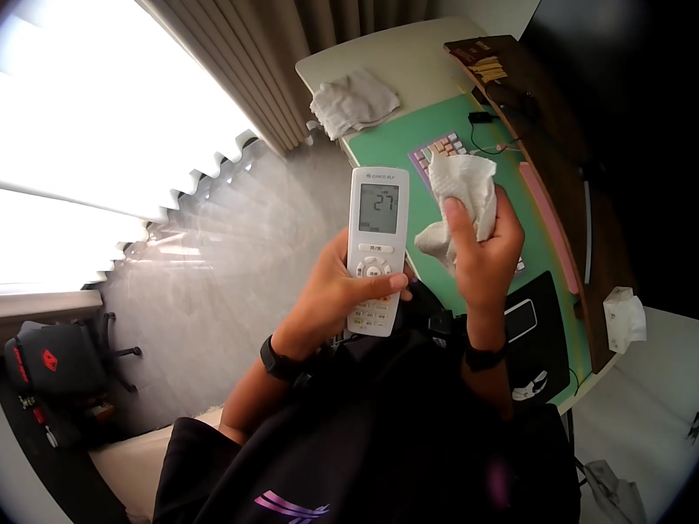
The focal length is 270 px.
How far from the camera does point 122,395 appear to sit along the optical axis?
135.0 cm

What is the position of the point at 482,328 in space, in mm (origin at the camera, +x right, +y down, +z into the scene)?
(135, 66, 244)

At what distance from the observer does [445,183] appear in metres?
0.212

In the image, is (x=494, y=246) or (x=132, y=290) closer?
(x=494, y=246)

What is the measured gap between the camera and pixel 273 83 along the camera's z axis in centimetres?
84.6

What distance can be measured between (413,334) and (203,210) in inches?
63.86

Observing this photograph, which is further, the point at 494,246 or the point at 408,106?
the point at 408,106

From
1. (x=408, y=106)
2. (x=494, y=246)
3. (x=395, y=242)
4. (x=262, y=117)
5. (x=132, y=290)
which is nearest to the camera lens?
(x=494, y=246)

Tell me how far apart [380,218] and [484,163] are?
0.351ft

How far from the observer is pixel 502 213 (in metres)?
0.204

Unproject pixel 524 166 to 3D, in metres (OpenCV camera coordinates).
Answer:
(0.503, -0.273, 0.614)

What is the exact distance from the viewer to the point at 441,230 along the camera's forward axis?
250 mm

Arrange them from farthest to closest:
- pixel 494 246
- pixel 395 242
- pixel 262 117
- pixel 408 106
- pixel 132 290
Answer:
pixel 132 290
pixel 262 117
pixel 408 106
pixel 395 242
pixel 494 246

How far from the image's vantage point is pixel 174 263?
4.993 feet

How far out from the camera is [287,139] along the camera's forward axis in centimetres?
125.4

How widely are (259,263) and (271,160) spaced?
654 millimetres

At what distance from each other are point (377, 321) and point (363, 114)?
578mm

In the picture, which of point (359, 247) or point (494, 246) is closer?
point (494, 246)

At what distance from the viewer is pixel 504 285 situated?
219mm

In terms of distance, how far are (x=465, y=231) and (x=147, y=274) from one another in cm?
203.4

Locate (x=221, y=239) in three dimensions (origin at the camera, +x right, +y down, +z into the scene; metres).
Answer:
(-0.773, -0.141, 1.504)

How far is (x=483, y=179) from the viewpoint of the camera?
0.200 meters

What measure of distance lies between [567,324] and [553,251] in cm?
22.4
